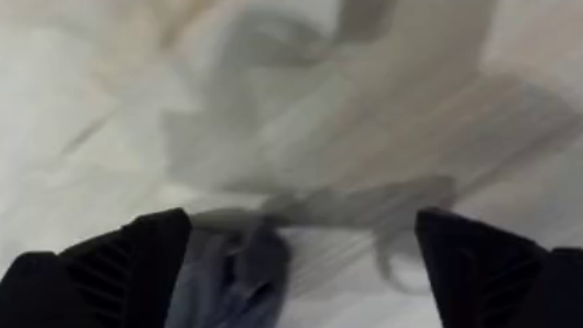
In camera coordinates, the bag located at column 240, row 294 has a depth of 10.2 in.
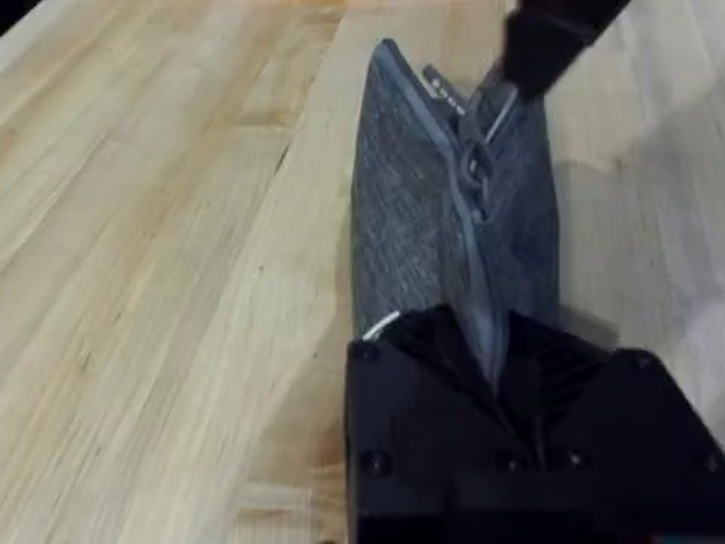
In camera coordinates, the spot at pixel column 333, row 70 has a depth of 17.0 in.
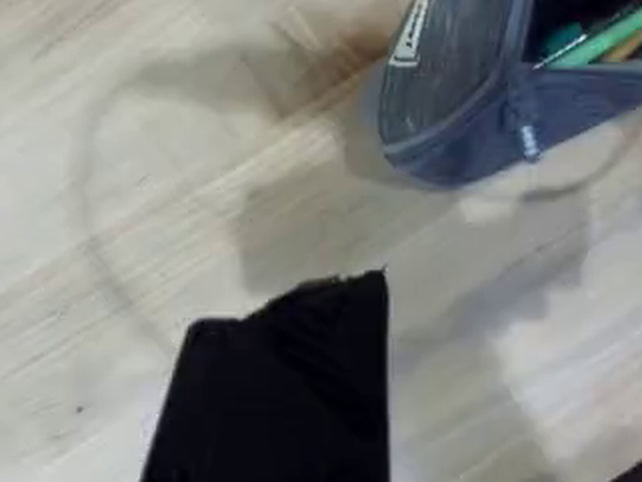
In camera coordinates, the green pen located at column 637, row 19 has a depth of 14.3 in.
